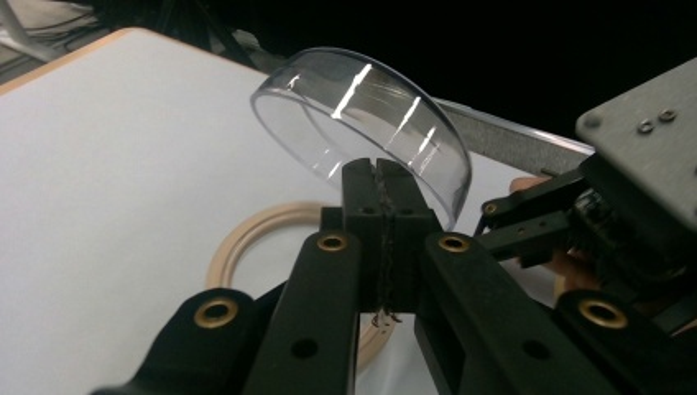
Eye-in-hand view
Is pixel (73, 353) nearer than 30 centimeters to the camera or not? Yep.
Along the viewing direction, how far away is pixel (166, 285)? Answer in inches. 9.2 inches.
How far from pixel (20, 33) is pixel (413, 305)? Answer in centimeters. 199.5 centimeters.
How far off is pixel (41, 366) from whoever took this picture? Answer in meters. 0.197 meters.
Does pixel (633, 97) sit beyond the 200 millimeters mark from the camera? Nope.
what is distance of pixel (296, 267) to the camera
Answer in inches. 2.8 inches.
